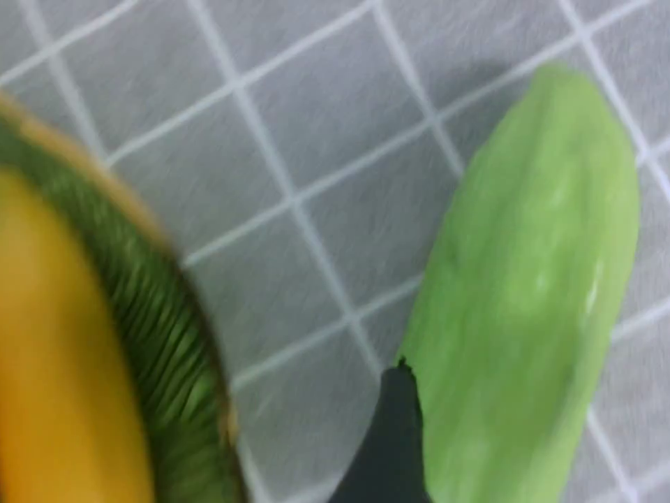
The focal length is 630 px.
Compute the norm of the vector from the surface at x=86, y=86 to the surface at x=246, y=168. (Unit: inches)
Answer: Roughly 2.0 in.
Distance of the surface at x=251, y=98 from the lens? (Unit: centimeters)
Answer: 17.6 cm from the camera.
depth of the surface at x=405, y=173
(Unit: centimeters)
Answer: 16.9 cm, roughly.
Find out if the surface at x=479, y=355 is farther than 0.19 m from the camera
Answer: no
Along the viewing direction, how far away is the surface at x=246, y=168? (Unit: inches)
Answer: The depth is 6.9 in.
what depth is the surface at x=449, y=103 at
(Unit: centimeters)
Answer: It's roughly 17.0 cm from the lens.
